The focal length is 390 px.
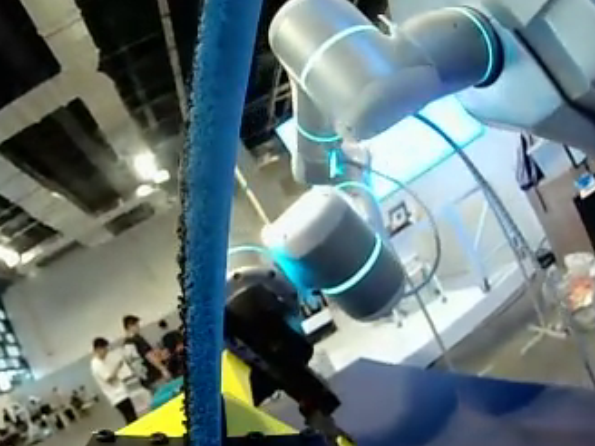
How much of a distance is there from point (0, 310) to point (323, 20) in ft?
29.21

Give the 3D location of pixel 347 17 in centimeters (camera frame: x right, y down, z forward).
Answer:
(6.9, -23.6, 39.9)

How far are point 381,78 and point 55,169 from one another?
7047mm

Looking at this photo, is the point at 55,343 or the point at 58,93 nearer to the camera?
the point at 58,93

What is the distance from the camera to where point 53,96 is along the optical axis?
4.53 meters

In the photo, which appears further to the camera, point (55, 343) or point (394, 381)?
point (55, 343)

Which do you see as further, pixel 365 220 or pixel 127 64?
pixel 127 64

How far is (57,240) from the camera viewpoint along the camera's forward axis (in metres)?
6.81

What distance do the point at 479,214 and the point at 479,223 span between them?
0.277 ft

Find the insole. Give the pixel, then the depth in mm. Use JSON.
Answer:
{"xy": [213, 220], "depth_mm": 58}

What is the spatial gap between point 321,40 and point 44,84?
5.49 m

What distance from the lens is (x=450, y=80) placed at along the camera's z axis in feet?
1.47

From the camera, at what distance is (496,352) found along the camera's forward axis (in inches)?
83.67

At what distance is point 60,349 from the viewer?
20.949ft

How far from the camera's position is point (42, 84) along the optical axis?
4252 millimetres

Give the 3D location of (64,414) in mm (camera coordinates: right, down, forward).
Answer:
(-4423, 3809, 5837)

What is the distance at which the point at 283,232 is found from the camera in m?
0.42

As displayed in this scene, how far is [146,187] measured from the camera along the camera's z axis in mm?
7538
